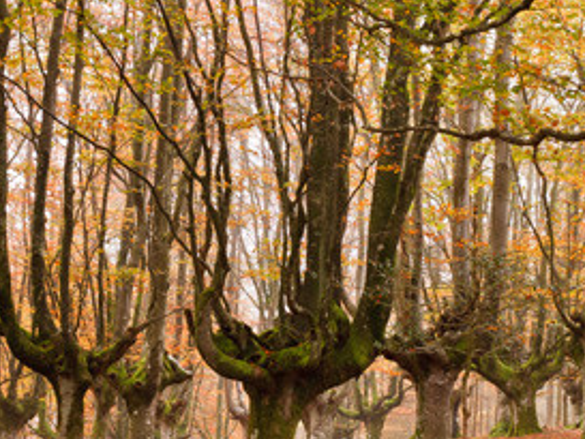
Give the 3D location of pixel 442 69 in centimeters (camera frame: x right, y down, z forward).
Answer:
(147, -143, 838)

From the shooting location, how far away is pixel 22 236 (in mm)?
23554

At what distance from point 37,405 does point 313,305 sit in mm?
14447

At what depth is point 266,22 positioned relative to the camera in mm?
23737

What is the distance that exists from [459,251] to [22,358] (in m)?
7.82

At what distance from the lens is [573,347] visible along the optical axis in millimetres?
20431

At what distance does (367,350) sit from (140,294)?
30.4 ft

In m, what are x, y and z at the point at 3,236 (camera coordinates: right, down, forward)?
(-3.89, 0.27, 11.98)

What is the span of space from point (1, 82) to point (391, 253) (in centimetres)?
555

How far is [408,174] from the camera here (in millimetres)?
10166

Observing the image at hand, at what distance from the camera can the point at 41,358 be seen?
1312cm

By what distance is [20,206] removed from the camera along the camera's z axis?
957 inches

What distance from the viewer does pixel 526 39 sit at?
1339cm

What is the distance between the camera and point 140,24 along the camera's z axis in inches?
592

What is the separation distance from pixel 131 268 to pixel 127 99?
3.50m

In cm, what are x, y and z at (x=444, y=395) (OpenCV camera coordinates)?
(269, 310, 1474)

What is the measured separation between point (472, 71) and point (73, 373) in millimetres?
7543

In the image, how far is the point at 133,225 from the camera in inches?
749
